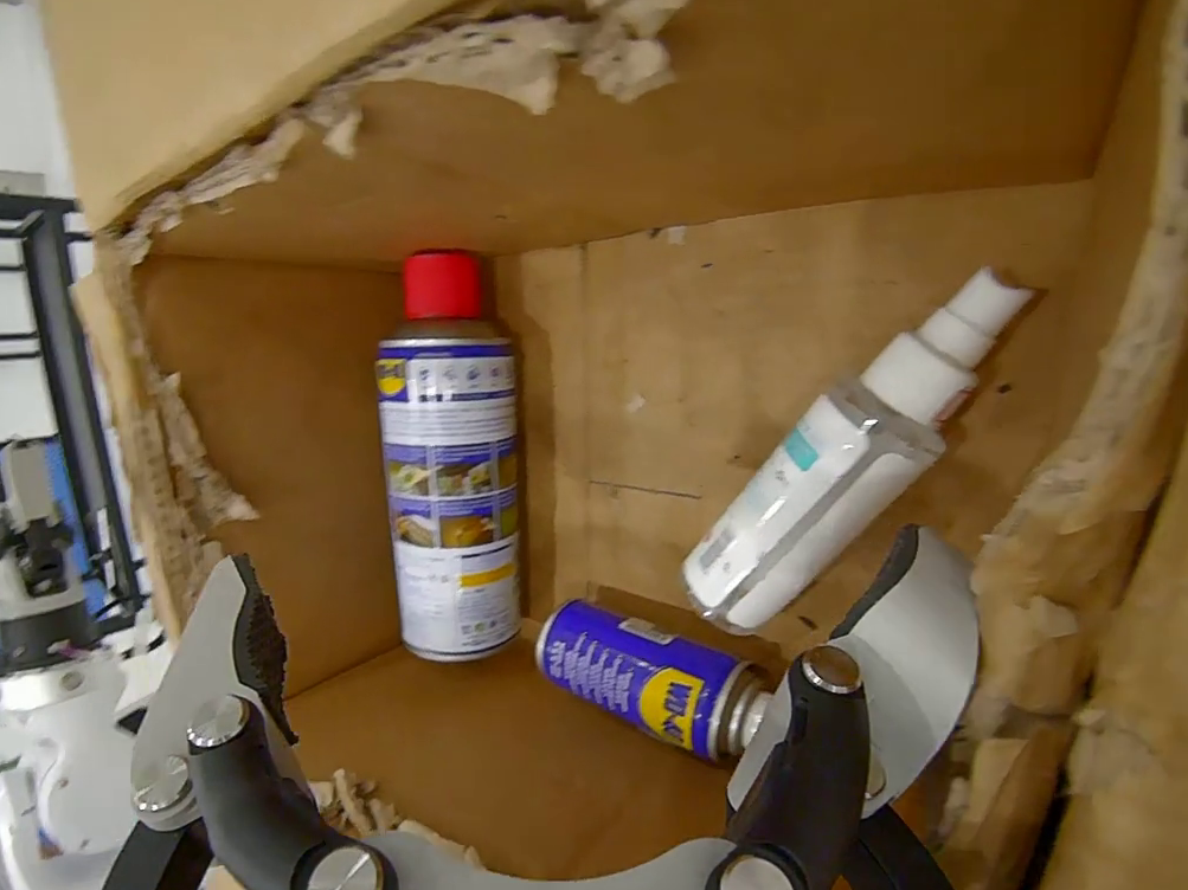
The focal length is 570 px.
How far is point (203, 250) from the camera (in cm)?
22.8
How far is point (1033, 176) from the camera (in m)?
0.146
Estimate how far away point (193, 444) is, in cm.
24.8
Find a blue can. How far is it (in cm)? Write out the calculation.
Position in the image: (685, 694)
Edge pixels: (631, 721), (668, 634)
Size in pixels = √((668 - 631)² + (721 - 634)²) = 95 px
Physical size ≈ 4.0 cm
Distance from the camera = focal length × physical size / size in pixels = 570 × 4.0 / 95 = 24.0 cm
